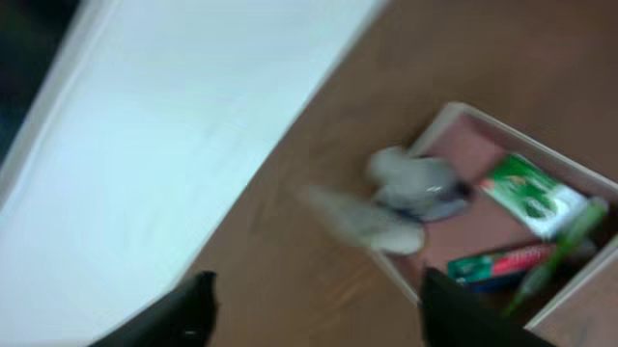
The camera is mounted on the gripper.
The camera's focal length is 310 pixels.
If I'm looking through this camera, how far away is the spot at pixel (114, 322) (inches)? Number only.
29
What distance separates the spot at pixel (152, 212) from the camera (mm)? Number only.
611
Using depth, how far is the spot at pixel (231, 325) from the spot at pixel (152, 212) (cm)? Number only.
27
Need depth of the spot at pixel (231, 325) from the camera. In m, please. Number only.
0.60
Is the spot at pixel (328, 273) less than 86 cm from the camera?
yes
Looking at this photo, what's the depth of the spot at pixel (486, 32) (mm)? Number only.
452
